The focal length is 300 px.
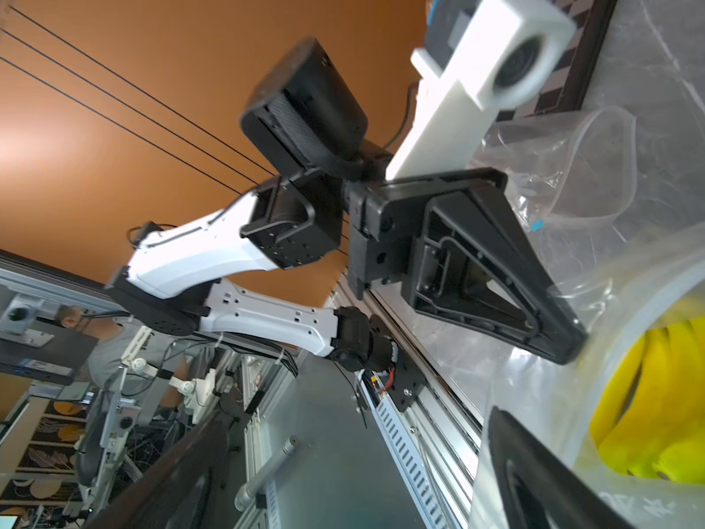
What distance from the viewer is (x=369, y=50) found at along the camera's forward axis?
0.658 m

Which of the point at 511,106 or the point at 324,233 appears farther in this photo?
the point at 324,233

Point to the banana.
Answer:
(686,390)

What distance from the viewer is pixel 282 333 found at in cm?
45.7

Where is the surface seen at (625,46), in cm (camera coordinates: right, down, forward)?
(41.8, -30.9, 43.4)

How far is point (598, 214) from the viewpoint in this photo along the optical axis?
1.243 feet

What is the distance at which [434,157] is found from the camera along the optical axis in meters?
0.158

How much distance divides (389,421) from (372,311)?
0.226m

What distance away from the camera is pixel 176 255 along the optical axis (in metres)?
0.314

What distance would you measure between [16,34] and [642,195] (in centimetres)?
93.5

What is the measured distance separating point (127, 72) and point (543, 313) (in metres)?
0.725

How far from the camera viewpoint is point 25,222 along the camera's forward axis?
564 millimetres

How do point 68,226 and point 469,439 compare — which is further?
point 68,226

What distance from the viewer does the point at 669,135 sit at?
1.145ft

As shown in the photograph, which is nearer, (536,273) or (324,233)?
(536,273)

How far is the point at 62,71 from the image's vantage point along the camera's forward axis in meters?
0.509

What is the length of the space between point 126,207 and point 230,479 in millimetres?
915

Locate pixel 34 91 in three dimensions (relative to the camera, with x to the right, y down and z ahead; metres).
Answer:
(-0.539, -0.273, 0.508)
